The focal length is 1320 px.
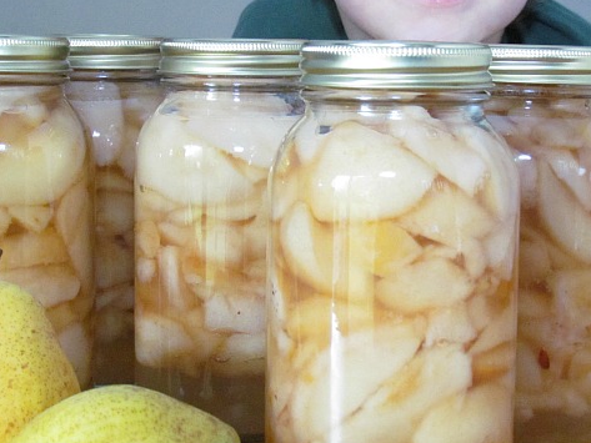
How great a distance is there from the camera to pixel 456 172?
0.61 meters

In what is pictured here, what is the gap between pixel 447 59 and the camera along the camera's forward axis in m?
0.60

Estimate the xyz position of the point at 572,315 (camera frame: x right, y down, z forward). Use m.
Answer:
(0.15, 0.05, 0.73)

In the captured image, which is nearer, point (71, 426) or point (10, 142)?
point (71, 426)

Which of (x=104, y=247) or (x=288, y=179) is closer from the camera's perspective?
(x=288, y=179)

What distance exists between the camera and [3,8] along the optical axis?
270cm

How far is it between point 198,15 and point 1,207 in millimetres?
2005

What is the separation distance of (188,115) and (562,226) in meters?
0.22

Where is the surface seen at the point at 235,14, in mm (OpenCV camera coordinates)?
(-122, -422, 2678)

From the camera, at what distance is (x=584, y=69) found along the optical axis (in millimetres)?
708

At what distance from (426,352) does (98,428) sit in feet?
0.50

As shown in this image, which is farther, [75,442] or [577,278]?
[577,278]

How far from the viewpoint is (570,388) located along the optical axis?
0.73m

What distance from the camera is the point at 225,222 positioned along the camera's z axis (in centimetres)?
72

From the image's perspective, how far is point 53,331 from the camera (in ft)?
2.18

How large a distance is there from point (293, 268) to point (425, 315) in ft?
0.23

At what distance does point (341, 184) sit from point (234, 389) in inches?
7.2

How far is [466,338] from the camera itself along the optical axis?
61 centimetres

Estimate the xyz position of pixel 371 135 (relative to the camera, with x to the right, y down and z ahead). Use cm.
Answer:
(4, -4, 61)

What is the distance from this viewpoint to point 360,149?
606 mm

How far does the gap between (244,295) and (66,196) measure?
0.11 m
